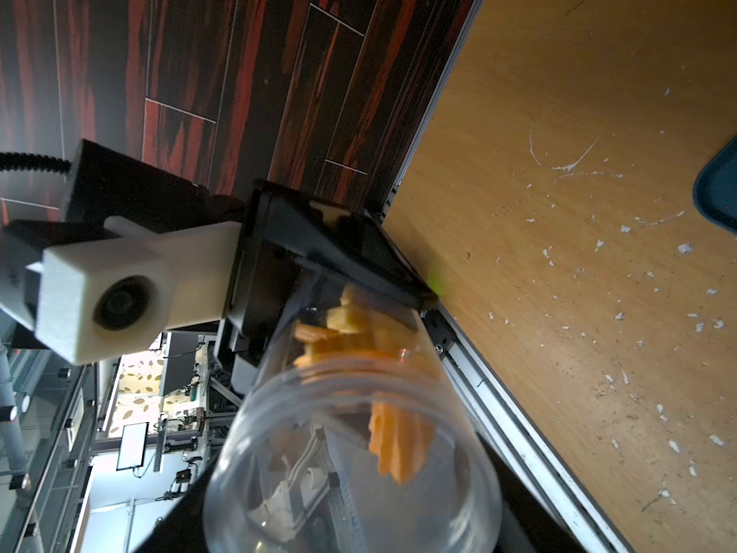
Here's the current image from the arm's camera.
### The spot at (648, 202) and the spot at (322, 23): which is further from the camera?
the spot at (322, 23)

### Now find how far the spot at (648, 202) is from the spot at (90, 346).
45.0 centimeters

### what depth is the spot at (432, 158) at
60.6 centimeters

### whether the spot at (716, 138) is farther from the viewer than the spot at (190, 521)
yes

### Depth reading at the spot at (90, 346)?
9.5 centimeters

